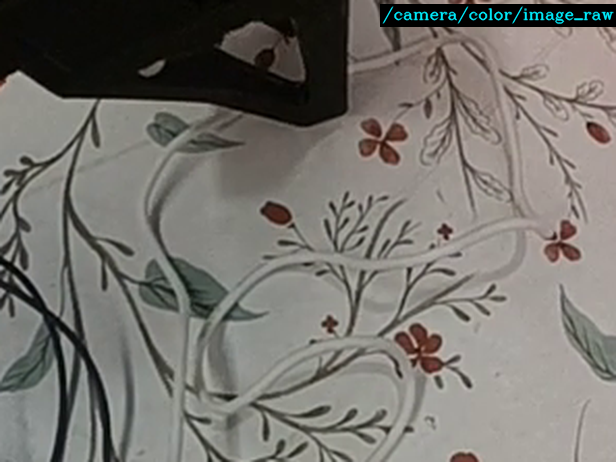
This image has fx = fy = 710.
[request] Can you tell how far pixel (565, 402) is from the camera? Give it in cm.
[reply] 16.4
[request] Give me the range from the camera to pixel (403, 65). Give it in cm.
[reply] 20.2
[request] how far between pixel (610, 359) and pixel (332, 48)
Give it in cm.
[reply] 10.2
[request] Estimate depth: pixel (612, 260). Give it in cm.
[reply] 18.0
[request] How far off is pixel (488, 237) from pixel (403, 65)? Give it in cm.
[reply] 5.7
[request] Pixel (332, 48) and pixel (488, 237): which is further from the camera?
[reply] pixel (488, 237)
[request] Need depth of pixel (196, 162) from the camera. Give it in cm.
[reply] 18.8
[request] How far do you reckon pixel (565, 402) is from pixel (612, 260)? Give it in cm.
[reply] 4.2
